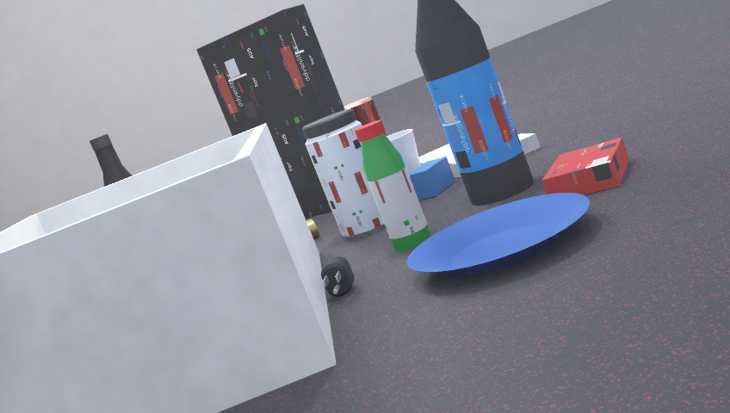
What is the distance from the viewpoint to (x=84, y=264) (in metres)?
0.595

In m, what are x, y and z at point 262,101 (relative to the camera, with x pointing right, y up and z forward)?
(-0.153, 0.158, 1.244)

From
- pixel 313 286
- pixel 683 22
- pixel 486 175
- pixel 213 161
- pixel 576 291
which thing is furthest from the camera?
pixel 683 22

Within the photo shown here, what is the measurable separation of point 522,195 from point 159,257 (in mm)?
446

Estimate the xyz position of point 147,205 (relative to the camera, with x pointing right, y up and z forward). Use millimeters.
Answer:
(-155, 1, 592)

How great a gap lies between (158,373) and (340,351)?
13.8 centimetres

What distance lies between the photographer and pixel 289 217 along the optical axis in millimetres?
751

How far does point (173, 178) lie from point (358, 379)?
47.9 centimetres

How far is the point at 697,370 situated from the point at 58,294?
0.427 m

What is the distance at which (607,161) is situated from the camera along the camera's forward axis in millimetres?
794

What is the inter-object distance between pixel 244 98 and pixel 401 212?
1.606ft

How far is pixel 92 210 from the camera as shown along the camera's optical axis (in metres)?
0.972

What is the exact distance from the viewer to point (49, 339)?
1.971 feet

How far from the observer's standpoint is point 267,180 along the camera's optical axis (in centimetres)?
66.4

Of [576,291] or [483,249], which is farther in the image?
[483,249]

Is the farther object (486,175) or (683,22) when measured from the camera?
(683,22)

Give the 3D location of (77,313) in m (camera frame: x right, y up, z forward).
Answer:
(-0.208, -0.078, 0.600)

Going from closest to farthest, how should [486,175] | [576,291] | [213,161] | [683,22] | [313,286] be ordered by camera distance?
[576,291] < [313,286] < [486,175] < [213,161] < [683,22]

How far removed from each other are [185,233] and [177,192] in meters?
0.030

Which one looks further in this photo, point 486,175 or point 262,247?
point 486,175

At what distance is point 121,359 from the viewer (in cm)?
60.8

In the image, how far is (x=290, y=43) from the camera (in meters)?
1.182

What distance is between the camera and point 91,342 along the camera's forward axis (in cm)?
60.4
